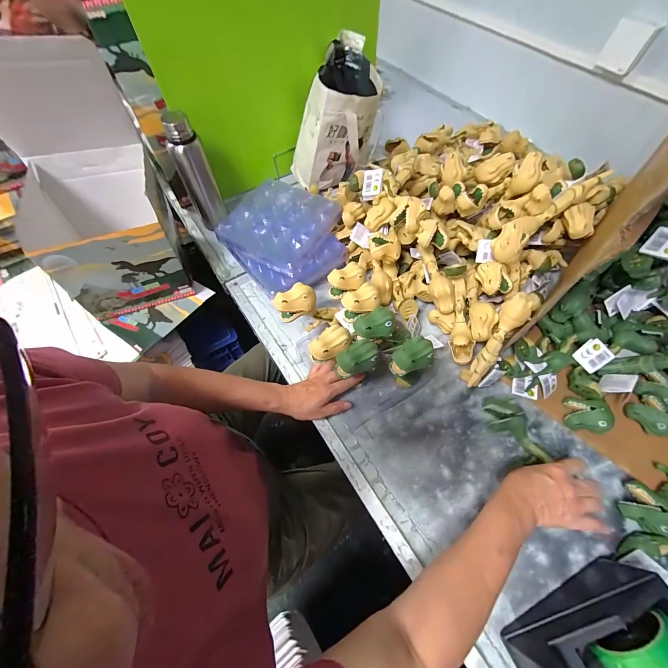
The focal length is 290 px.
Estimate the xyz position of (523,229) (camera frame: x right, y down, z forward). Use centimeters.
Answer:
(36.6, -20.1, 56.8)

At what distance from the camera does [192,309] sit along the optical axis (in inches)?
27.31

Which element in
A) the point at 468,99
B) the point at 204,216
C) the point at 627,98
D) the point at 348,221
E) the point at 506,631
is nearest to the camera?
the point at 506,631

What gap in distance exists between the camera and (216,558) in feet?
0.86

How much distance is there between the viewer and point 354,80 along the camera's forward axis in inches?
29.98

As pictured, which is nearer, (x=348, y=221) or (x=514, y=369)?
(x=514, y=369)

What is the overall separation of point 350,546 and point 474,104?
167.6 centimetres

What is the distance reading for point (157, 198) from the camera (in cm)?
74.8

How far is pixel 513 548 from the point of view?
365 millimetres

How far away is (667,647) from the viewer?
31.8 cm

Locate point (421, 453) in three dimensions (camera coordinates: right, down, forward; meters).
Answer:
(0.159, 0.217, 0.533)

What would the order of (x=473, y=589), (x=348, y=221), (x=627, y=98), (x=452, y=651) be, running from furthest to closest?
(x=627, y=98)
(x=348, y=221)
(x=473, y=589)
(x=452, y=651)

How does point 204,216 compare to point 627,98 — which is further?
point 627,98

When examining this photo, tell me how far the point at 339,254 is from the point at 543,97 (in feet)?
3.27

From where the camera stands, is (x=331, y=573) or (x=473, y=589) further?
(x=331, y=573)

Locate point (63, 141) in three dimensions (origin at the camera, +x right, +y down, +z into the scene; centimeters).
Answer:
(-51.0, -36.4, 55.5)

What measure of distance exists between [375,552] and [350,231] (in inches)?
38.01

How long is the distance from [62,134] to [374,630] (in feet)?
2.97

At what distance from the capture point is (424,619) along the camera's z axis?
320mm

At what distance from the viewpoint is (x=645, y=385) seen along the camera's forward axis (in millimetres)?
547

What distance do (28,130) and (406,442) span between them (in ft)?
2.87

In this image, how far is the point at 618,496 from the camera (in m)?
0.50

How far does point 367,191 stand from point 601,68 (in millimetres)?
767
